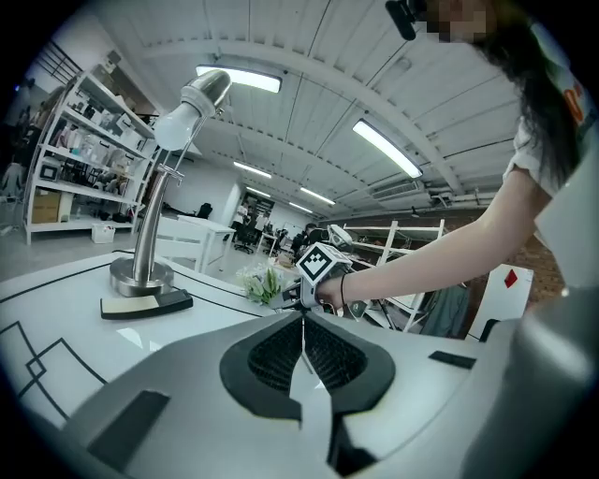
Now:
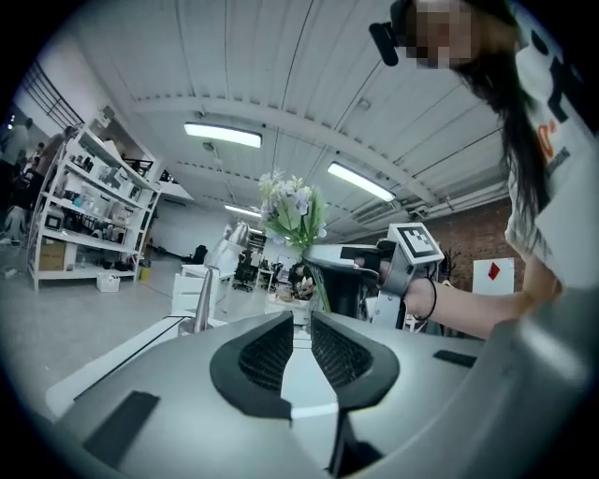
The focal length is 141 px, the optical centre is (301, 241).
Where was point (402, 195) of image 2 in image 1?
[429, 176]
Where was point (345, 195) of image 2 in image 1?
[367, 164]
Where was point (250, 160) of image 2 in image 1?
[265, 110]
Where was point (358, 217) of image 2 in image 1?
[375, 192]
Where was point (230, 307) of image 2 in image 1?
[228, 266]
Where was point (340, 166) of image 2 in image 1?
[368, 125]
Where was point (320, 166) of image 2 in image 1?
[345, 124]
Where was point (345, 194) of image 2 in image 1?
[367, 162]
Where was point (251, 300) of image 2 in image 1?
[251, 263]
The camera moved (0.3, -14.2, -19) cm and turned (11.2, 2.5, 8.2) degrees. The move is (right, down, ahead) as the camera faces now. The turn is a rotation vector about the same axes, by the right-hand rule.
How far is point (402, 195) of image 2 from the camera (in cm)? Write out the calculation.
Same point in image 1: (429, 176)
Lens distortion: too large to triangulate
Estimated depth ≈ 239.2 cm
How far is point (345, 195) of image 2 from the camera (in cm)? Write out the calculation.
Same point in image 1: (367, 164)
Lens distortion: too large to triangulate
Estimated depth ≈ 302.4 cm
